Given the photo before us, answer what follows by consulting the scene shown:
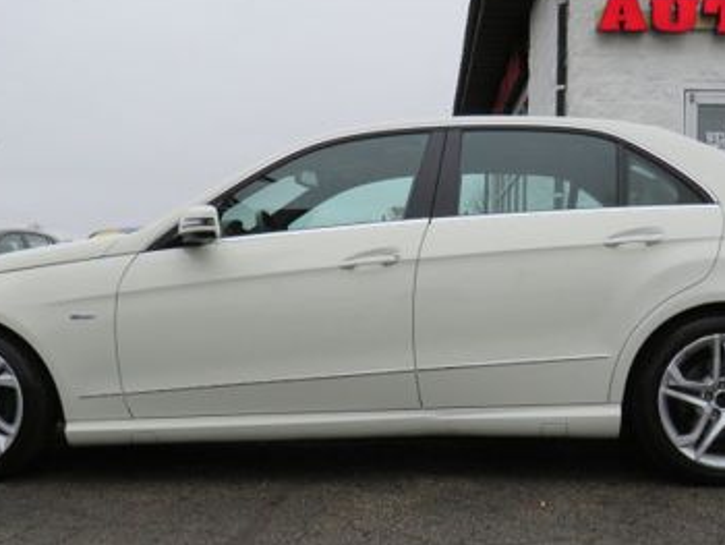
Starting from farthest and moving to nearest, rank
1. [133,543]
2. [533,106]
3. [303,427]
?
[533,106] > [303,427] > [133,543]

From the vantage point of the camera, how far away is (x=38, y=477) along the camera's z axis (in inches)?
158

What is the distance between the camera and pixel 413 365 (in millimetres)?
3721

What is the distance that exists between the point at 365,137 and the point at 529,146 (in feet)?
2.35

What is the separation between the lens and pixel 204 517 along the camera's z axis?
3414 millimetres

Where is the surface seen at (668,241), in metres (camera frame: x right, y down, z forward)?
(1.24, -0.13, 3.70)

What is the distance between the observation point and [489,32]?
13.6m

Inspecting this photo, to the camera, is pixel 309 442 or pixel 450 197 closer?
pixel 450 197

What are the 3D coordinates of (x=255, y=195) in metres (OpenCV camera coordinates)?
(-0.45, -0.33, 3.97)

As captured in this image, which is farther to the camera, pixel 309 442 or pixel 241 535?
pixel 309 442

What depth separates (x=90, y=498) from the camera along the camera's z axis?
145 inches

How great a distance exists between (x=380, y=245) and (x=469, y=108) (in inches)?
689

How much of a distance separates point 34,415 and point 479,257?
76.7 inches

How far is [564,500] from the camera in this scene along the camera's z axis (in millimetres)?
3507

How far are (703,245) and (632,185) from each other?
15.7 inches

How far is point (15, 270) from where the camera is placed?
13.0ft

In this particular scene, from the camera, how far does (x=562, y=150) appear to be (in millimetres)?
3990

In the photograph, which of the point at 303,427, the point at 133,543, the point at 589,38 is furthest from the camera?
the point at 589,38

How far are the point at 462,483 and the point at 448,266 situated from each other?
907mm

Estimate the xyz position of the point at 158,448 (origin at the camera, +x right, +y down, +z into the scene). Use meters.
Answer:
(-1.01, 0.87, 4.58)

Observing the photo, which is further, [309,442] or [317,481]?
[309,442]

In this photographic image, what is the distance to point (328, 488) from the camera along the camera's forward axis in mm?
3774

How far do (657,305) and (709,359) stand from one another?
0.32 metres
